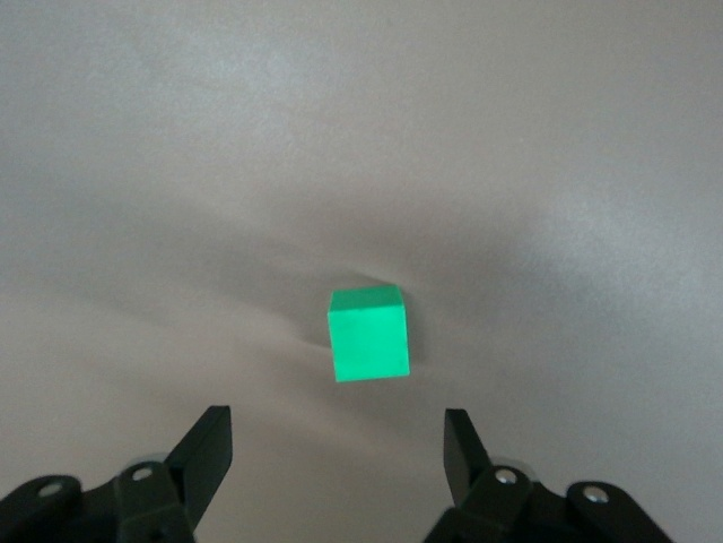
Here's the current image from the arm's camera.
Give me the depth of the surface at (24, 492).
around 10.0cm

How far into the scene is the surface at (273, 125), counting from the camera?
around 18.6cm

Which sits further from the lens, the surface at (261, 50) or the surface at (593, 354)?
the surface at (593, 354)

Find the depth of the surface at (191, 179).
around 19.2cm

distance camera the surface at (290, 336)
around 21.1cm

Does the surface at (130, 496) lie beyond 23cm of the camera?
no

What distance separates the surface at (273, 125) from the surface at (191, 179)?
around 4.4cm

